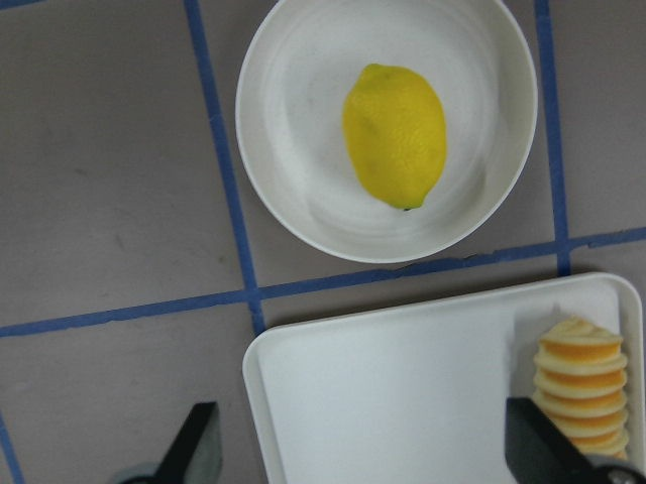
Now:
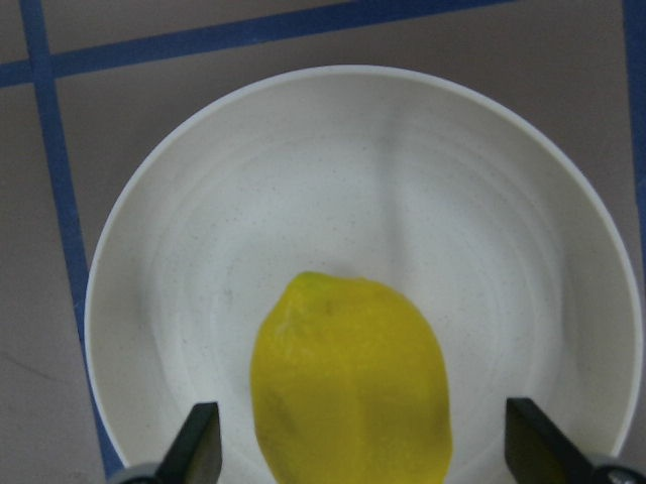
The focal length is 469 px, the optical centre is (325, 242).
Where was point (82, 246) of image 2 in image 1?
[213, 80]
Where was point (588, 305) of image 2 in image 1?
[511, 85]
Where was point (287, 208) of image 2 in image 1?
[343, 45]
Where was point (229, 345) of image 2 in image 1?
[311, 133]
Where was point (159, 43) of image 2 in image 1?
out of view
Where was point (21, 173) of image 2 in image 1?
[169, 35]
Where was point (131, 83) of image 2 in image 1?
out of view
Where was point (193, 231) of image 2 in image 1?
[288, 62]
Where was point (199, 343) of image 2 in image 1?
[293, 133]
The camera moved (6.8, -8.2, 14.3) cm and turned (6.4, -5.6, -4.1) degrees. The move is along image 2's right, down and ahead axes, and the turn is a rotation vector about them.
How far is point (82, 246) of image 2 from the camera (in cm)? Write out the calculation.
In image 1: (213, 80)
Lens distortion: small
With the camera's turn undone = (213, 80) rotated by (-6.4, 5.6, 4.1) degrees = (273, 133)
Shift in x = 273 − 82 = 191 px
Pixels from centre = 273 − 325 = -52 px
Depth = (focal length × move right − pixels from centre × move ahead) ÷ shift = (469 × 6.8 − (-52) × 14.3) ÷ 191 = (3189.2 − (-743.6)) ÷ 191 = 3932.8 ÷ 191 = 20.6 cm
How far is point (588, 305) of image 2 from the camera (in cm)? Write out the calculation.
In image 1: (511, 85)
Lens distortion: small
With the camera's turn undone = (511, 85) rotated by (-6.4, 5.6, 4.1) degrees = (569, 151)
Shift in y = 151 − 305 = -154 px
Pixels from centre = 151 − 242 = -91 px
Depth = (focal length × move down − pixels from centre × move ahead) ÷ shift = (469 × (-8.2) − (-91) × 14.3) ÷ (-154) = (-3845.8 − (-1301.3)) ÷ (-154) = -2544.5 ÷ (-154) = 16.5 cm
